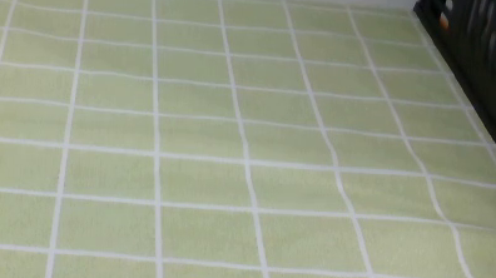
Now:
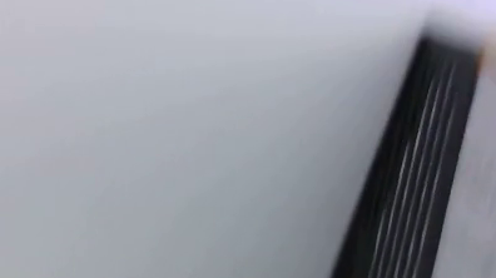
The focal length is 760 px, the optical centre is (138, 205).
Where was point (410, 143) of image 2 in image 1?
out of view
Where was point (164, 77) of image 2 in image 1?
out of view
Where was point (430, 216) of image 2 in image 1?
out of view
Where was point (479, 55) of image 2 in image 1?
out of view
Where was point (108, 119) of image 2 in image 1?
out of view
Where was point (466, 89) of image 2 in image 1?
out of view
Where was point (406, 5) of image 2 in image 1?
out of view
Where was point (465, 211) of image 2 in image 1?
out of view
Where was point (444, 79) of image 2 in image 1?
out of view
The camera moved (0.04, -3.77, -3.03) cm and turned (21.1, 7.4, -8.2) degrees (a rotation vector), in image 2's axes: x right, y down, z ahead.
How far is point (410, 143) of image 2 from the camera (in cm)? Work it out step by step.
Match in image 1: out of view, so can't triangulate
Depth: about 55.5 cm
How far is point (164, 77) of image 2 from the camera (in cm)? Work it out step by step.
Match in image 1: out of view, so can't triangulate
Depth: about 57.1 cm
